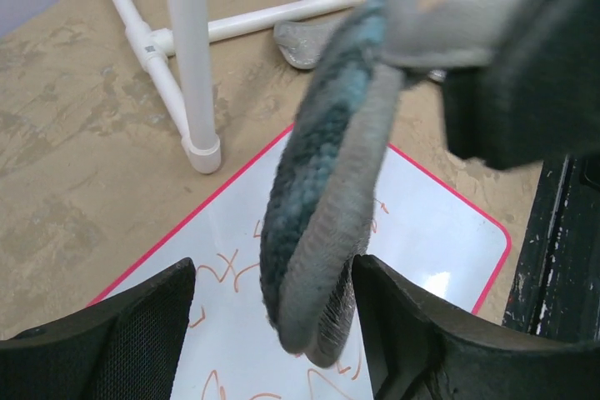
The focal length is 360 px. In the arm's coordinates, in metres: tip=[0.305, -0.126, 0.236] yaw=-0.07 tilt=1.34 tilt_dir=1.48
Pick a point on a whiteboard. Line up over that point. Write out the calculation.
Whiteboard: at (442, 242)
Going straight down, the gripper lands at: (279, 261)
Gap right in the image ≈ 0.197 m
Gap up in the image ≈ 0.106 m
Image right, in the arm's axes = (cos(yaw), sin(yaw)) = (cos(-0.07), sin(-0.07)) = (0.998, -0.070)
Image up, in the arm's axes = (-sin(yaw), cos(yaw)) = (0.070, 0.998)
Move = gap right * image right + gap up * image up = 0.197 * (0.998, -0.070) + 0.106 * (0.070, 0.998) = (0.204, 0.092) m
Goal = tip + move = (0.305, -0.126) + (0.204, 0.092) = (0.509, -0.034) m
Length of the move = sqrt(0.204^2 + 0.092^2) = 0.224 m
Lined up before the move (within 0.02 m)? 0.224 >= 0.02, so no
